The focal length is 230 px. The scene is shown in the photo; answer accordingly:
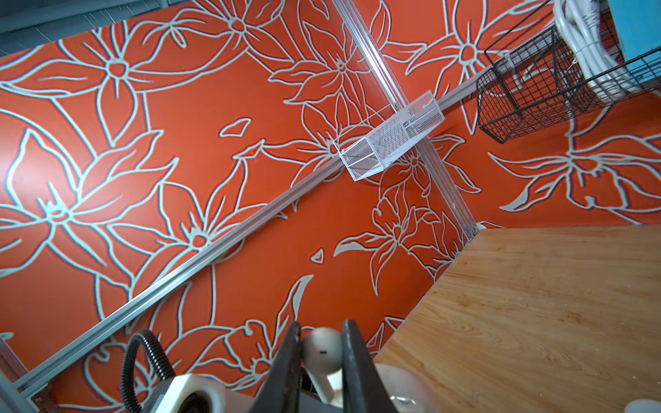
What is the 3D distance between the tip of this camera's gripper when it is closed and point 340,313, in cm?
56.6

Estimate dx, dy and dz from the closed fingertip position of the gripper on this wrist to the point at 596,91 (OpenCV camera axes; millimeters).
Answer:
(386, -193, 232)

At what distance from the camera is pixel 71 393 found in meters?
0.42

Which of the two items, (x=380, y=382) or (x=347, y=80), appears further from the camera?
(x=347, y=80)

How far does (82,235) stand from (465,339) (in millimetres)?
783

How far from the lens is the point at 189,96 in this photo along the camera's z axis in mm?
552

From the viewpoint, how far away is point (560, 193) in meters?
0.55

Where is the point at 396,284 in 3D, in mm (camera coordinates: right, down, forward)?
(216, 235, 681)

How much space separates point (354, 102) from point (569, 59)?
46.2 centimetres

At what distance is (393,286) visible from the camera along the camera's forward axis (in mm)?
677

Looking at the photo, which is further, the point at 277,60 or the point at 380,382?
the point at 277,60

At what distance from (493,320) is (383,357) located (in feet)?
0.82

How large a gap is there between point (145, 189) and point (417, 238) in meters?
0.73

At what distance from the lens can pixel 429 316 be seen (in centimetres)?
57.2

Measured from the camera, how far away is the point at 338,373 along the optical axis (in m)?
0.12

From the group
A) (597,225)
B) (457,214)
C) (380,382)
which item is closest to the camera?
(380,382)

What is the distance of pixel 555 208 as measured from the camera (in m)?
0.57

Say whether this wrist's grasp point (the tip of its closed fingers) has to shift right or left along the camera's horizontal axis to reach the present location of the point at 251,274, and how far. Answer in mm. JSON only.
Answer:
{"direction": "left", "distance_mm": 168}

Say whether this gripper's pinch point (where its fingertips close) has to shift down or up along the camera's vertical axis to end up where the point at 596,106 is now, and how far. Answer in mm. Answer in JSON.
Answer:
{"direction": "up", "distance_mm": 180}

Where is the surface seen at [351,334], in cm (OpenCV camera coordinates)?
(1.0, 4.5, 8.2)

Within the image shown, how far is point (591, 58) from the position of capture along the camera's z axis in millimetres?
328

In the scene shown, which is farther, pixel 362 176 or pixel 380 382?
pixel 362 176

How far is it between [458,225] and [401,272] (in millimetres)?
284

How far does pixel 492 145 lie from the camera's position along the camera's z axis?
0.62m

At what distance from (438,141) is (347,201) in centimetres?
35.7

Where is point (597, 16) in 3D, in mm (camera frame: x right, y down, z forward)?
(393, -245, 331)

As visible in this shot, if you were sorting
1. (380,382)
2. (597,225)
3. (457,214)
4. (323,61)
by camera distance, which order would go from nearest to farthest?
1. (380,382)
2. (597,225)
3. (323,61)
4. (457,214)
